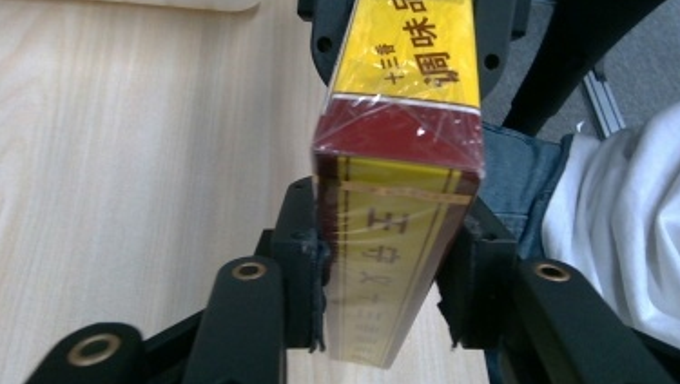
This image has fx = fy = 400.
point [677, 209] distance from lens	9.8 inches
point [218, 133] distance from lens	8.5 inches
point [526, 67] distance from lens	46.5 inches
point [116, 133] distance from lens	8.2 inches
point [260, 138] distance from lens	8.7 inches
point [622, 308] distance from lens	9.3 inches
